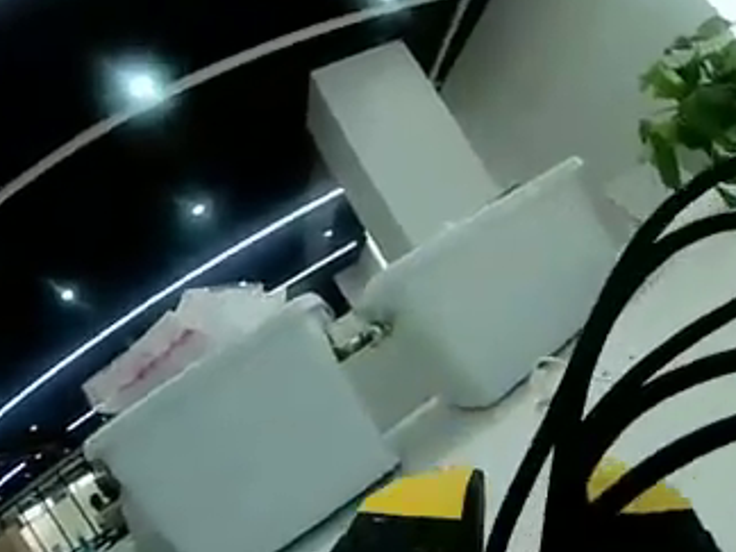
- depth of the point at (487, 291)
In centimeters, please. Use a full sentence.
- Measured from the camera, the point at (487, 291) is 66.5 cm away.
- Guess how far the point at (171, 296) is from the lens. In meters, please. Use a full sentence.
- The point at (171, 296) has a depth from the camera of 5.072 m.
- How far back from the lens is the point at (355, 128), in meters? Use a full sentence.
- Along the camera's viewing axis, the point at (355, 128) is 3.033 m out.
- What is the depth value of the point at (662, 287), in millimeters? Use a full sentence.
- In this image, the depth of the point at (662, 287) is roughly 601 mm.
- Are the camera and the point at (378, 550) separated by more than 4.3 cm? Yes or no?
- yes
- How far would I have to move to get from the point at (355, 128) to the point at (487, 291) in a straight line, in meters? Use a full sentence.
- The point at (355, 128) and the point at (487, 291) are 2.572 m apart.
